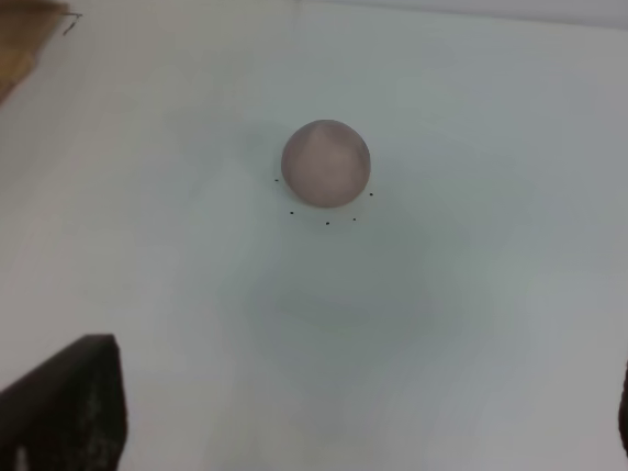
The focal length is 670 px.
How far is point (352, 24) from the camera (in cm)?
69.8
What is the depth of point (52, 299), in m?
0.452
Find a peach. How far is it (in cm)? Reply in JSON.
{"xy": [326, 164], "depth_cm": 47.5}
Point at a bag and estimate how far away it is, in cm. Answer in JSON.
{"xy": [22, 36], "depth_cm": 59.8}
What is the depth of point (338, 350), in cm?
43.5
